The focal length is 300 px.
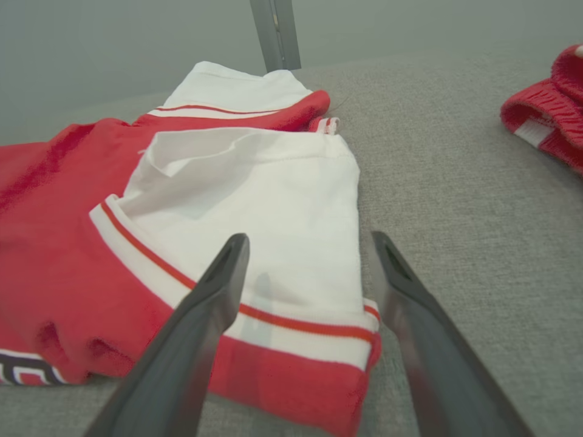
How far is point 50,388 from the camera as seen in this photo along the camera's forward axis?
133 millimetres

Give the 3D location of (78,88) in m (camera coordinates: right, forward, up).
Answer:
(-0.490, 0.675, 0.298)

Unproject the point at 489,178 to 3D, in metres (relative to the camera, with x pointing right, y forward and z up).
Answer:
(0.114, 0.168, 0.023)

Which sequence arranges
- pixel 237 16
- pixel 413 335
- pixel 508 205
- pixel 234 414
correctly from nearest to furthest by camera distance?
1. pixel 413 335
2. pixel 234 414
3. pixel 508 205
4. pixel 237 16

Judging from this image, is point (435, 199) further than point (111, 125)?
No

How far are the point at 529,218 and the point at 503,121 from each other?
0.260 feet

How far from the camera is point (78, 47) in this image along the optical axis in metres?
0.608

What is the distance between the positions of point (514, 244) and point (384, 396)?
0.309 ft

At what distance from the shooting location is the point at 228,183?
0.168m

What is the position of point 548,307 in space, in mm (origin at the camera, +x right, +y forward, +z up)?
(107, 120, -37)

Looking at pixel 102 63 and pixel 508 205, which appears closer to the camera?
pixel 508 205

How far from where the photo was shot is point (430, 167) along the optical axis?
0.181 meters

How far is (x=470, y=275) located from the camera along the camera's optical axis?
5.26 inches

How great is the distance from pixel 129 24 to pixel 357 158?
24.66 inches

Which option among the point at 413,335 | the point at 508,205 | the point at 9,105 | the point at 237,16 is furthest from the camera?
the point at 9,105

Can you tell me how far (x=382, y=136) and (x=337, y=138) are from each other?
0.149 ft

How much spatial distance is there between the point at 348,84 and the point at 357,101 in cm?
3.9

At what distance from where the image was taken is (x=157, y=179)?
0.153 m

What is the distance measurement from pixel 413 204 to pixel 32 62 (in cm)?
85.4

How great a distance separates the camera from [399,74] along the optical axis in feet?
0.917

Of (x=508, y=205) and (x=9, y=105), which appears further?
(x=9, y=105)

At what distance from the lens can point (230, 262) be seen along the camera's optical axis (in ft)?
0.300

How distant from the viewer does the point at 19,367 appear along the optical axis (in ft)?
0.428
